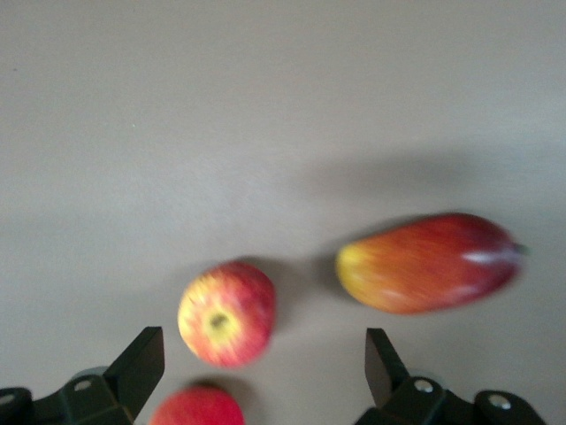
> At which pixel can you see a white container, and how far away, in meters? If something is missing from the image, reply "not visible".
not visible
> For this image, determine the depth of the spot at pixel <66, 221>.
0.304 meters
> Which object, the spot at pixel <533, 102> or the mango @ <429, 263>, has more distance to the camera? If something is missing from the image, reply "not visible".
the spot at pixel <533, 102>
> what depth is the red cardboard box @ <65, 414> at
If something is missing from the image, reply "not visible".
not visible
